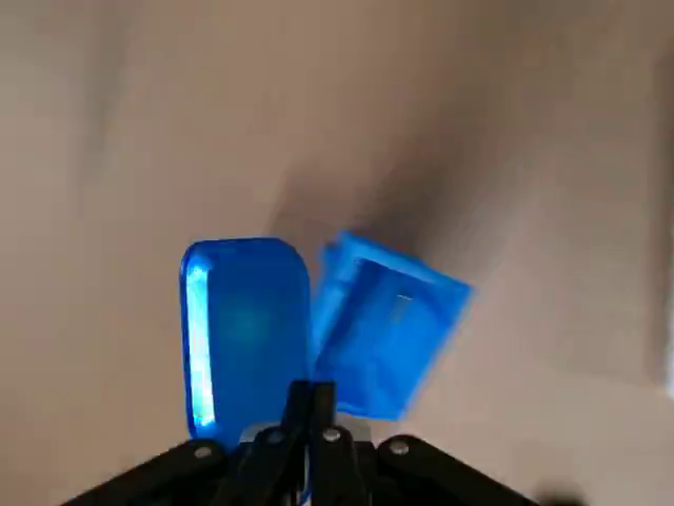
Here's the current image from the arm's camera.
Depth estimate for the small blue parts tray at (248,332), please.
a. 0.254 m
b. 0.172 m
b
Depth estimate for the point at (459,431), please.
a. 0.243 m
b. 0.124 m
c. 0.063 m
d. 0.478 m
d
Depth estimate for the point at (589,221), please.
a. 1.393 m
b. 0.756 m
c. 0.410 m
c
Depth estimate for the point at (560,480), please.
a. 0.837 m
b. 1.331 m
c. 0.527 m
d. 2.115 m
c
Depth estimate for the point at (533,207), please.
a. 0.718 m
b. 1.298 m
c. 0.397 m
c
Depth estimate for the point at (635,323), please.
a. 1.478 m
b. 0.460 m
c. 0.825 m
b
